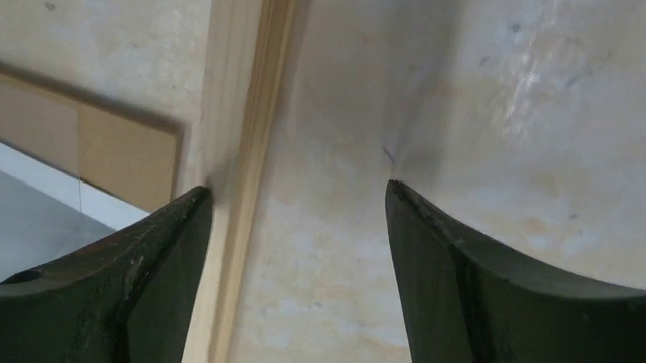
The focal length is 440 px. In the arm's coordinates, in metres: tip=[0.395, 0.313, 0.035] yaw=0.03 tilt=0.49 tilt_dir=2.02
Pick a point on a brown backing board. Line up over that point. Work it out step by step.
Brown backing board: pixel (122, 155)
Where the gripper would land: (305, 171)
Offset right in the image ≈ -0.073 m
Offset up in the image ≈ 0.000 m
Image right, in the arm's axes = (cos(yaw), sin(yaw)) = (cos(0.03), sin(0.03)) = (1.000, 0.030)
Image up, in the arm's axes = (-sin(yaw), cos(yaw)) = (-0.030, 1.000)
Move = offset right × image right + offset up × image up = -0.073 × (1.000, 0.030) + 0.000 × (-0.030, 1.000) = (-0.073, -0.002) m
New position = tip + move = (0.395, 0.313) + (-0.073, -0.002) = (0.322, 0.311) m
Length of the move = √((-0.073)² + (-0.002)²) = 0.073 m
Lined up before the move (within 0.02 m)? 0.073 ≥ 0.02, so no
